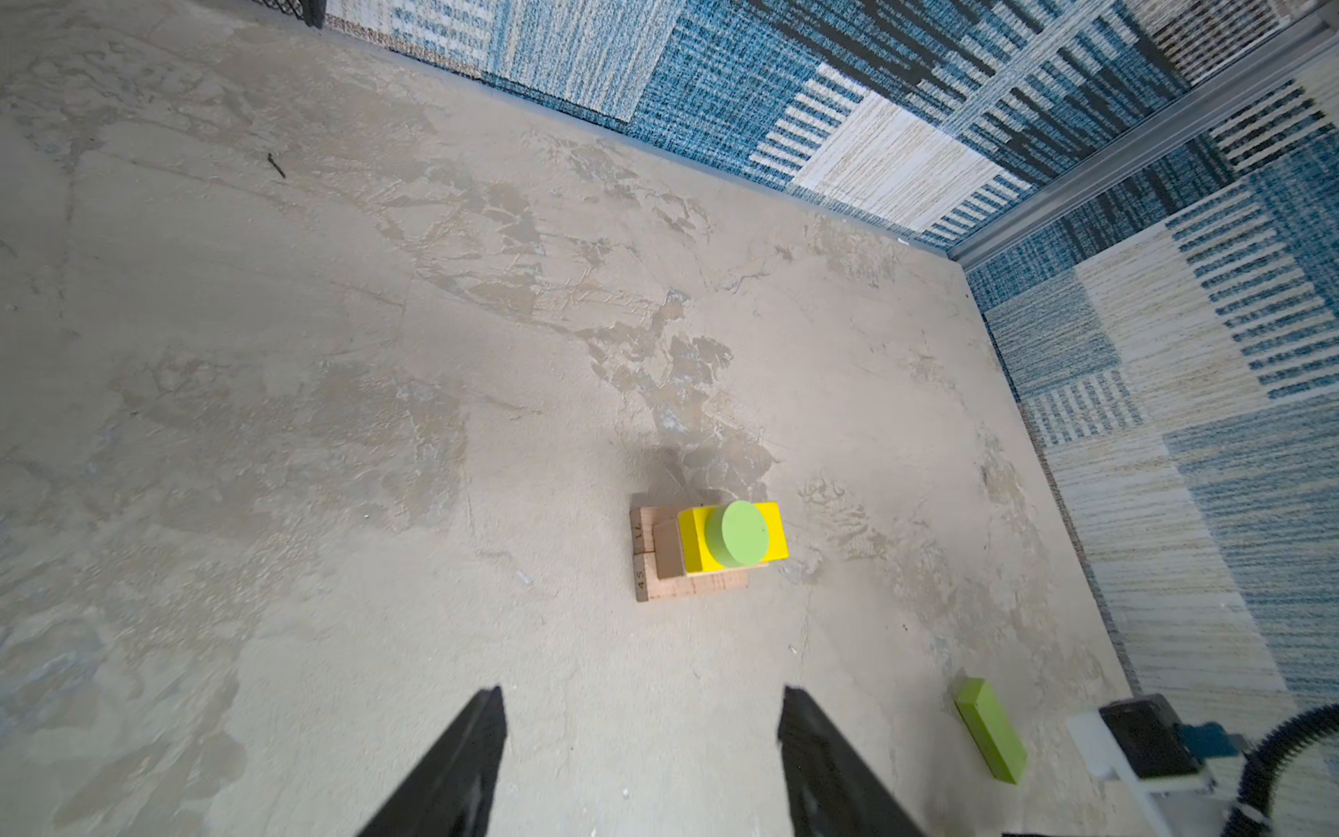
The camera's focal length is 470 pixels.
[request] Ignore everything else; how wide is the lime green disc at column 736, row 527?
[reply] 3.3 cm
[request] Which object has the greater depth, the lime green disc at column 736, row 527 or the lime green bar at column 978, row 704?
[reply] the lime green bar
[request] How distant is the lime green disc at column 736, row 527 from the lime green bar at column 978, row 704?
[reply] 29.5 cm
